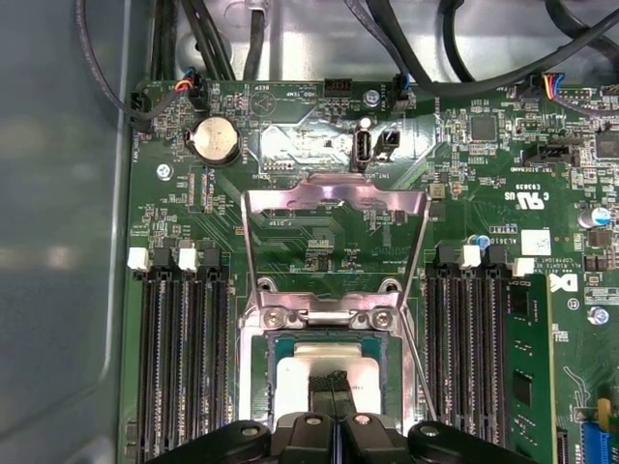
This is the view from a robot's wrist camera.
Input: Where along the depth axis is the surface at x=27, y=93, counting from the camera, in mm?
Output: 115 millimeters.
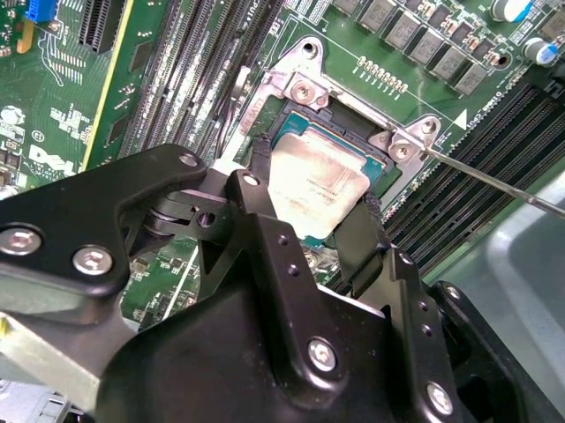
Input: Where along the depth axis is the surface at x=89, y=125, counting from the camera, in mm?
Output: 146 millimeters.
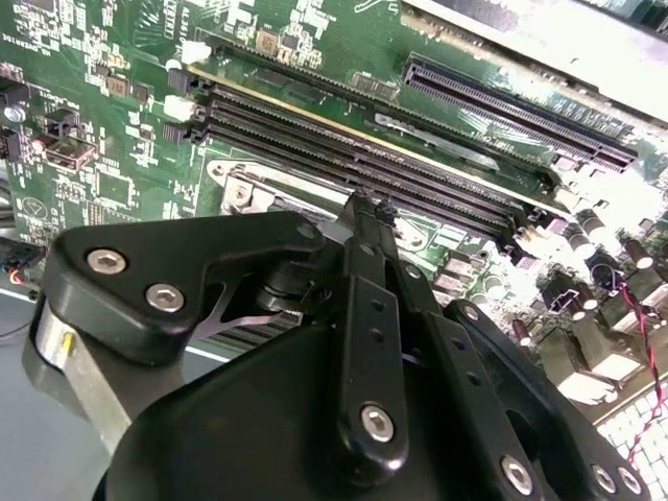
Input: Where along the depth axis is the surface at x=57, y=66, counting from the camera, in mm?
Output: 160 millimeters.
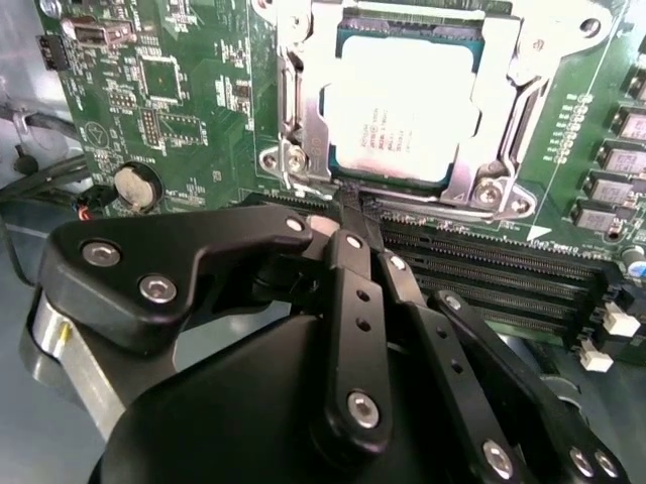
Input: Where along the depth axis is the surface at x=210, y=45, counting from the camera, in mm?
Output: 140 millimeters.
